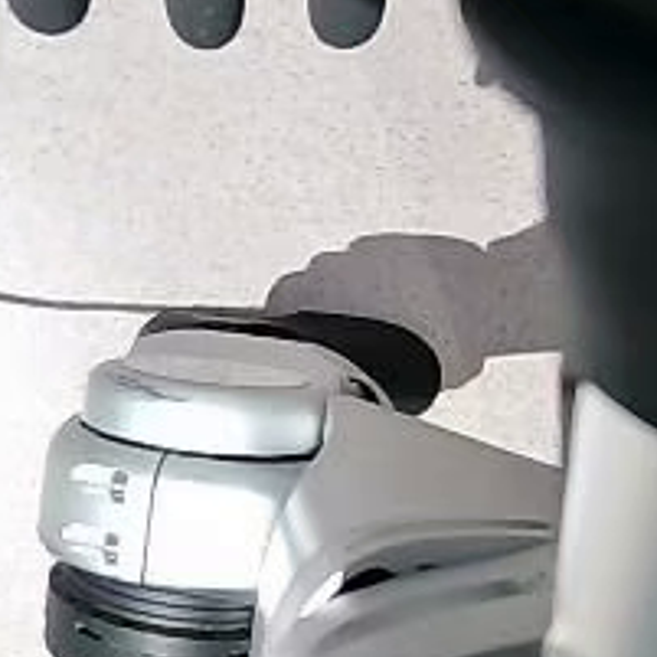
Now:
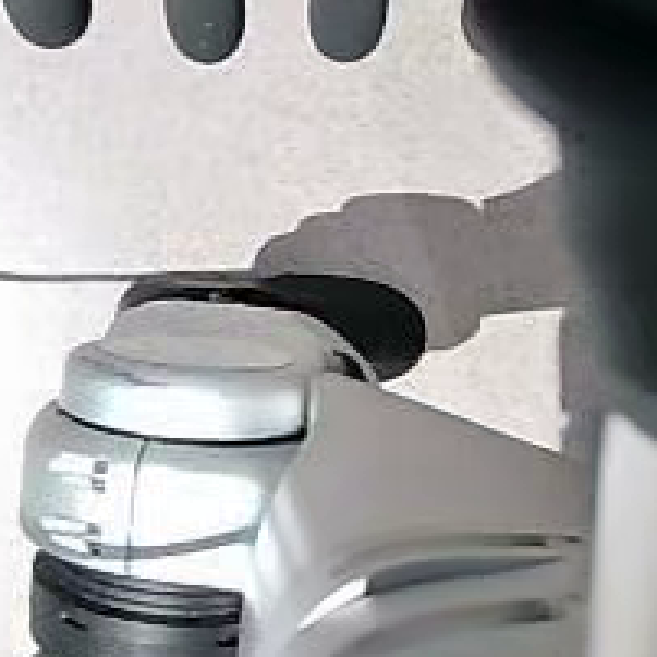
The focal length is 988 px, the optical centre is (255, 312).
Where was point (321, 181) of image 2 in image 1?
[337, 221]
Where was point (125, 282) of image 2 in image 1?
[146, 314]
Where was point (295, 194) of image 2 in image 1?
[311, 233]
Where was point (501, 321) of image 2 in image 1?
[509, 362]
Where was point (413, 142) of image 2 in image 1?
[432, 181]
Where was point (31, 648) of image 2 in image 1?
out of view
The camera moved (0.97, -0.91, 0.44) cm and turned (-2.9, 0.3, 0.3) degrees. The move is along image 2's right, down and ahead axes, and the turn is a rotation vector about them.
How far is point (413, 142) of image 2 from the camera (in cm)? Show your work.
In image 1: (432, 181)
Lens distortion: small
Corrected for the turn = (432, 181) rotated by (2.9, -0.3, -0.3) degrees = (427, 129)
Parallax in x = 427 − 413 = 14 px
Pixels from centre = 427 − 255 = 172 px
Depth = (focal length × move right − pixels from centre × move ahead) / parallax = (988 × 0.97 − 172 × 0.44) / 14 = (958.36 − 75.68) / 14 = 882.68 / 14 = 63.0 cm
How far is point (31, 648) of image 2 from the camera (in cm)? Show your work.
In image 1: out of view, so can't triangulate
Depth ≈ 64.2 cm
